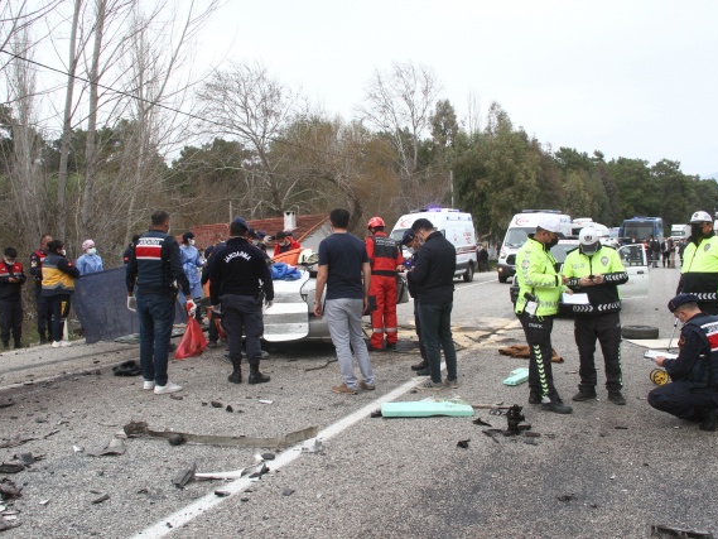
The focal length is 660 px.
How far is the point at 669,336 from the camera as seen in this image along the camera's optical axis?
1080 centimetres

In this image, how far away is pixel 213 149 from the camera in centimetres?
3852

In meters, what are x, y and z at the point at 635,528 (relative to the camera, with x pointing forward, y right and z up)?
(3.61, 1.51, -1.41)

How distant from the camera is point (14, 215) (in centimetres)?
1625

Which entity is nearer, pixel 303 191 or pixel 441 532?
pixel 441 532

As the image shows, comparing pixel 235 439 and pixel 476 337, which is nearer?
pixel 235 439

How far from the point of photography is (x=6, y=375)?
27.3 feet

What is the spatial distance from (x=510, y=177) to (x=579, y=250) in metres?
40.0

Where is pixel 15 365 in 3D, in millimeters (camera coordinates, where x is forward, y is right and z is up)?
(9074, -4763, -1330)

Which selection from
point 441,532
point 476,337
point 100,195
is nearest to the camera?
point 441,532

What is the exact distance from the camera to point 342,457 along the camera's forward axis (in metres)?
4.77

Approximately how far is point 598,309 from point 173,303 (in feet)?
14.1

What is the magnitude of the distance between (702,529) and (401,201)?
44254mm

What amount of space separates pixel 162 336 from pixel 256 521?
3504 mm

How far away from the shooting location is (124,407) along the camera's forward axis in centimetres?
637

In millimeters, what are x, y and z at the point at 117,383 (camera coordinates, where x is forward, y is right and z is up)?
(7587, -2791, -1315)

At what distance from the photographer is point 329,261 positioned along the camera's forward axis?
6.78 metres

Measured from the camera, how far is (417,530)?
141 inches

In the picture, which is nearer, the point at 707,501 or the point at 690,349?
the point at 707,501

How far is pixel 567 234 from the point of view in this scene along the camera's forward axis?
2799cm

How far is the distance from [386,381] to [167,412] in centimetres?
243

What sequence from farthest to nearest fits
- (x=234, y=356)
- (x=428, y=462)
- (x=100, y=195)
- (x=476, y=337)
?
(x=100, y=195) → (x=476, y=337) → (x=234, y=356) → (x=428, y=462)

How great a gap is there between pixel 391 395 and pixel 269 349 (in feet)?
11.6
